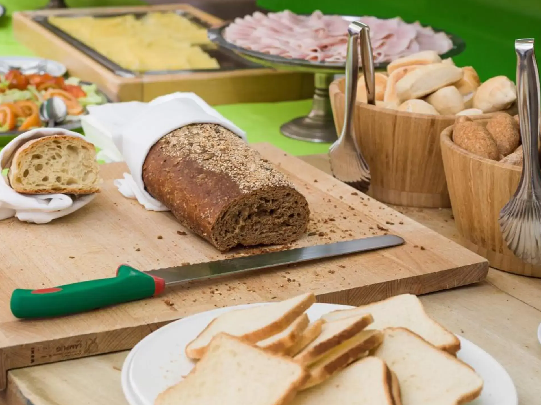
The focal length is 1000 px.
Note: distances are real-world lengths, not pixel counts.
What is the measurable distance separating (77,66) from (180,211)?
992 millimetres

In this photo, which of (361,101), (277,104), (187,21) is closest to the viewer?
(361,101)

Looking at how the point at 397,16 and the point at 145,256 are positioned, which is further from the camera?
the point at 397,16

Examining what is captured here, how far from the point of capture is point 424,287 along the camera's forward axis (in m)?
1.15

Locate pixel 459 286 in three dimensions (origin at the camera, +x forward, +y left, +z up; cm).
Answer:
(118, -22, -10)

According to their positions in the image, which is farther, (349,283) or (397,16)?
(397,16)

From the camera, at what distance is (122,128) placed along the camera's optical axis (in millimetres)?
1398

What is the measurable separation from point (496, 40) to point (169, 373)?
1.38 metres

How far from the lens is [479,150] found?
1.20m

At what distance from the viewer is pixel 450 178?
4.11 ft

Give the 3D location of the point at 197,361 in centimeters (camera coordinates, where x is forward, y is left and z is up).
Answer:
(90, 7, -14)

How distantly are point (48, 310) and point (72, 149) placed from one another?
1.17 ft

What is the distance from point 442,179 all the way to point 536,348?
425mm

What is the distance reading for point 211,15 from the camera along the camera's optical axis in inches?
106

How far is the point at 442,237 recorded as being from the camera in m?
1.25

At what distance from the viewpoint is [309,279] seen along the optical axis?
44.2 inches

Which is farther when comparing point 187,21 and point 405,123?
point 187,21

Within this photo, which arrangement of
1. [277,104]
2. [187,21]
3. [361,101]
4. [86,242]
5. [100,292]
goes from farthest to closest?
[187,21]
[277,104]
[361,101]
[86,242]
[100,292]

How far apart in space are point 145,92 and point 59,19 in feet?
1.96

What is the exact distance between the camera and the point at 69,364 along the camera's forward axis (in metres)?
0.96

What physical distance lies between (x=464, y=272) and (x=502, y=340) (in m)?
0.14

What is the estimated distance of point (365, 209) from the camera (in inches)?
52.4

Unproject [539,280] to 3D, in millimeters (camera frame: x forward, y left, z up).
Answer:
(1217, -324, -94)
